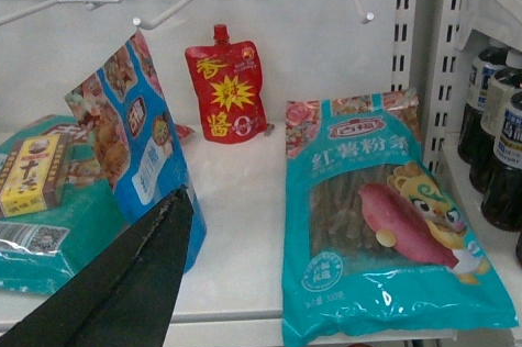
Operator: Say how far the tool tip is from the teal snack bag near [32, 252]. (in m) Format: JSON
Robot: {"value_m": 0.429}
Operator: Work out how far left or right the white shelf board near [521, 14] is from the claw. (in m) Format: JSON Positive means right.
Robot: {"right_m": 0.179}
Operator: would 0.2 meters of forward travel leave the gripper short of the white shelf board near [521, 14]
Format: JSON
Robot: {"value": true}
